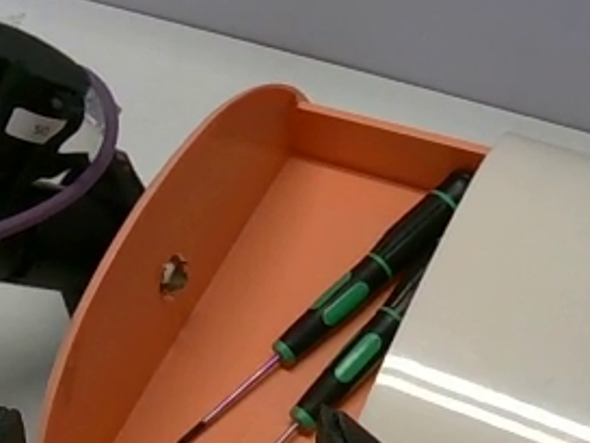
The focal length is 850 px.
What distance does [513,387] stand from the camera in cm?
21.1

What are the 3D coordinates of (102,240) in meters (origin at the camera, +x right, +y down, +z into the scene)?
(-0.100, 0.010, 0.436)

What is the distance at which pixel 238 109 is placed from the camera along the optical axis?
306 mm

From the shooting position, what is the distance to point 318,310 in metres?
0.303

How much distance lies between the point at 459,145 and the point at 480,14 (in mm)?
271

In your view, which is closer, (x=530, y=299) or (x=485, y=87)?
(x=530, y=299)

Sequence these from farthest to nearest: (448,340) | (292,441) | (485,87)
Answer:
(485,87) → (292,441) → (448,340)

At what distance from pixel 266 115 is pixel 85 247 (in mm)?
147

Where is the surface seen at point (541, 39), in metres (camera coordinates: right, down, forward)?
(0.152, -0.111, 0.565)

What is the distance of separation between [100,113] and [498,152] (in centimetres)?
25.0

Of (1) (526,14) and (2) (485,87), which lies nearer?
(1) (526,14)

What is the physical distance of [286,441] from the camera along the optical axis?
0.283 meters

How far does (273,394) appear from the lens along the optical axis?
0.296m

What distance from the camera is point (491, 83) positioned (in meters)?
0.605

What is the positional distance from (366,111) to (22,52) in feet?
1.014

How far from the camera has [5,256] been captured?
397 millimetres

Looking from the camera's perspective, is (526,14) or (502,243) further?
(526,14)

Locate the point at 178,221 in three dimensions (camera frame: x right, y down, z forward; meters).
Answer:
(-0.040, 0.000, 0.289)

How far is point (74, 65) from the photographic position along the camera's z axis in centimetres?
38.9

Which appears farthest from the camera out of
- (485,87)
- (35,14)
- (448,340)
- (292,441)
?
(35,14)

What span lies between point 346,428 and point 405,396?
0.081m

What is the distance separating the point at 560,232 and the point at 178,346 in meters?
0.141

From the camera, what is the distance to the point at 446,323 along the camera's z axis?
8.73 inches
